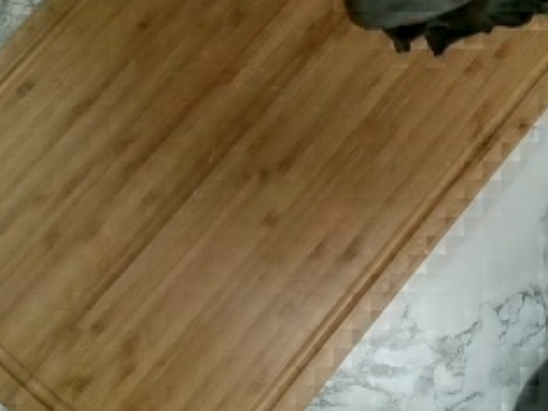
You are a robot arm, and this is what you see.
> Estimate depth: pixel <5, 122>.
0.465m
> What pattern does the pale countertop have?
Grey marble-like veining
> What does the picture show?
A close view from above of a wooden board on a marble-patterned surface, with a dark object partly visible at the top edge.
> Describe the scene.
A brown wooden board with grooves near its edges lies diagonally across a white surface with grey veins. Its top is mostly bare. A dark, jagged-edged object pokes in at the top, and a dark shape shows in the bottom right corner.
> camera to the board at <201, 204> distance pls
0.446m
